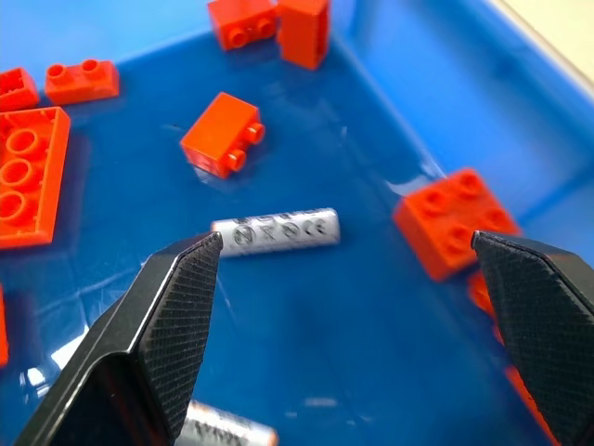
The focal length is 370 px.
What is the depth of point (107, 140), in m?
0.178
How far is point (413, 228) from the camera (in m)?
0.142
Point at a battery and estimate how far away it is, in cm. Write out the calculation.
Position in the image: (285, 231)
Opposite edges: (274, 215), (278, 250)
Span in the image = √((278 − 274)² + (250 − 215)²) = 35 px
Actual span ≈ 1.4 cm
Distance = focal length × actual span / span in the image = 370 × 1.4 / 35 = 14.8 cm
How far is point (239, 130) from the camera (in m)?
0.163
